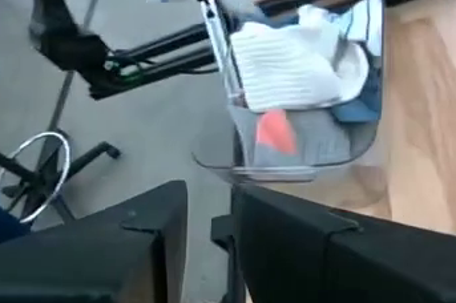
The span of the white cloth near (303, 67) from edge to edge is 8.1 cm.
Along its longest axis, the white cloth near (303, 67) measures 12.4 cm.
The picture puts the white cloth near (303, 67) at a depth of 41.0 cm.
